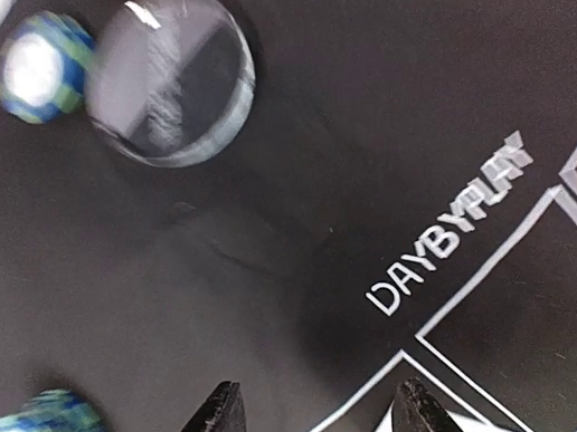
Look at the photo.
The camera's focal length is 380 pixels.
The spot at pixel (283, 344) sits 12.8 cm from the camera.
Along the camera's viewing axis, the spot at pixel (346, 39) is 11.6 cm out.
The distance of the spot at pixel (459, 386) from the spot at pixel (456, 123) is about 9.3 cm.
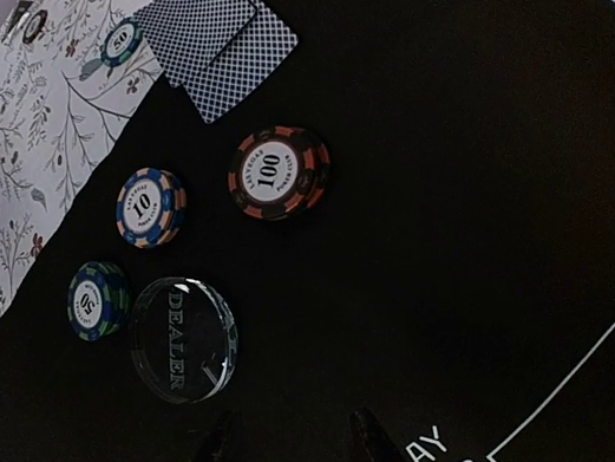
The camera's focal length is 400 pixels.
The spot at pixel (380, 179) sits 15.4 cm from the camera.
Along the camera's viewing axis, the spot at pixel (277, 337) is 16.2 cm out.
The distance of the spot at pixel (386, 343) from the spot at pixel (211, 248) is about 8.8 cm.
